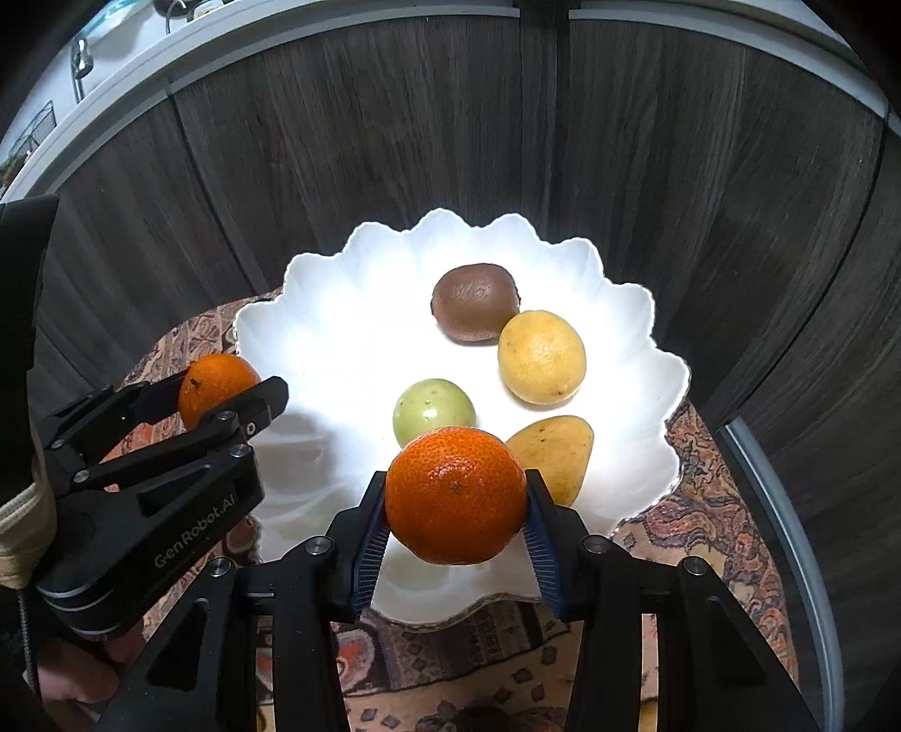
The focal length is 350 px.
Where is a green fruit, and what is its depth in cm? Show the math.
Location: (433, 402)
Edges: (392, 419), (467, 397)
Span in pixels = sqrt((467 - 392)**2 + (419 - 397)**2) = 78 px
Real span ~ 4.3 cm
Depth = focal length * real span / span in pixels = 350 * 4.3 / 78 = 19.3 cm
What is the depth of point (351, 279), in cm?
26.0
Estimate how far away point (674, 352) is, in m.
0.319
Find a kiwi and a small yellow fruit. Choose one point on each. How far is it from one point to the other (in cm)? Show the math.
Kiwi: at (473, 300), depth ~ 22.5 cm
Small yellow fruit: at (539, 349), depth ~ 18.9 cm
Offset across the image ~ 5.0 cm
Depth offset = 22.5 - 18.9 = 3.6 cm
Distance = sqrt(offset across the image**2 + depth offset**2) = sqrt(5.0**2 + 3.6**2) = 6.2 cm
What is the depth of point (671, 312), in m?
0.304
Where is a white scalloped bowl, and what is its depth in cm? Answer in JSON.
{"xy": [352, 331], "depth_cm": 25.9}
